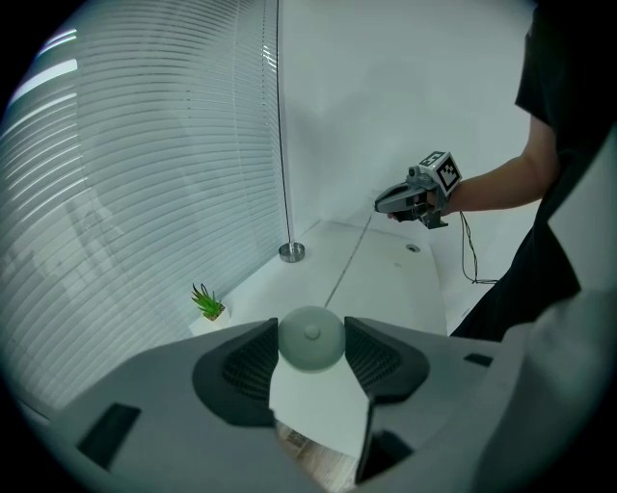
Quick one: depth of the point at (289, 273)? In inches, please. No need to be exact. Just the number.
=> 19
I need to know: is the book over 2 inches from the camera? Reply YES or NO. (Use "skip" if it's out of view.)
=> skip
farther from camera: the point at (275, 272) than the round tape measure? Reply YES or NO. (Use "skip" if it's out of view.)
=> YES
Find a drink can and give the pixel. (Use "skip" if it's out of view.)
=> skip
